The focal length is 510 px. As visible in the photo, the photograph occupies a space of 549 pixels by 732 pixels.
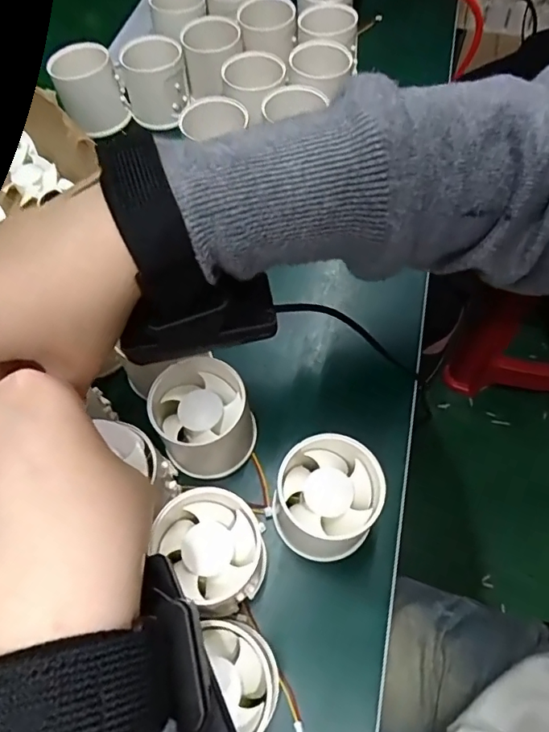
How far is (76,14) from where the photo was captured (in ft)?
3.978

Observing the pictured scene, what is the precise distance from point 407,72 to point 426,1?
71 mm

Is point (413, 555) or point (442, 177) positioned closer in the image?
point (442, 177)

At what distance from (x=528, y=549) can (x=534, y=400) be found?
312 millimetres

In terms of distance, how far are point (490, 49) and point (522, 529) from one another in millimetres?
977

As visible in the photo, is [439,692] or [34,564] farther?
[439,692]

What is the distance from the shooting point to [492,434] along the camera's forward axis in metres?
1.110

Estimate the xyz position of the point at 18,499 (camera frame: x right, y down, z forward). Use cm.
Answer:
(-6.6, 3.5, 13.2)

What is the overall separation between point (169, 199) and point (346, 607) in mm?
229

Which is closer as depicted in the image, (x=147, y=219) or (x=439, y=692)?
(x=147, y=219)

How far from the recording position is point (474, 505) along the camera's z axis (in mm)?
1051

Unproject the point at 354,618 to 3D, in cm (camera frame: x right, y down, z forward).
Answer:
(4.4, 13.8, 27.7)

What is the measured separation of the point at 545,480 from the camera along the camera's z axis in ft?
3.446

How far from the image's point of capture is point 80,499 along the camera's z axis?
0.450 ft

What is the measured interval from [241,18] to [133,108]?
125 millimetres

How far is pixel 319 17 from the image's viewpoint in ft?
1.462

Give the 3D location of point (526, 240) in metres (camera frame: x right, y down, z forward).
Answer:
(0.115, -0.057, 0.231)

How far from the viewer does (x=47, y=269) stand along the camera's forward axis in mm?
189

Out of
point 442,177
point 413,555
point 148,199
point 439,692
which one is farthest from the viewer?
point 413,555

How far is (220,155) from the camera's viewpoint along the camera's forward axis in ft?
0.629

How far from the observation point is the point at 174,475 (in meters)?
0.293

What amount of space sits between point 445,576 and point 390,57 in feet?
2.826

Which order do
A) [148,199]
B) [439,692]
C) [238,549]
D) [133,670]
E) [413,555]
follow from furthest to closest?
[413,555] → [439,692] → [238,549] → [148,199] → [133,670]
